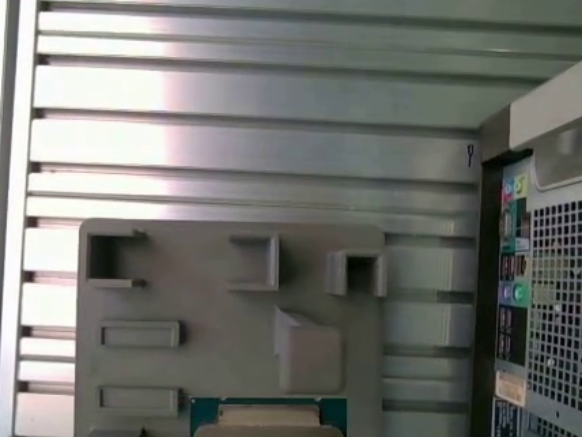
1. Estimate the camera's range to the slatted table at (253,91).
40.1 centimetres
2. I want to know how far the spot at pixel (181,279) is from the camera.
37.6 centimetres
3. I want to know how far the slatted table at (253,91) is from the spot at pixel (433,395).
25.6 centimetres
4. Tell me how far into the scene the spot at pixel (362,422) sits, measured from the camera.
38.0 centimetres
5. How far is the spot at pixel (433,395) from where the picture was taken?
39.2 centimetres
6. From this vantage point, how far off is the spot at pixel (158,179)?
38.9 centimetres
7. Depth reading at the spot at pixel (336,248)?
39.0 centimetres
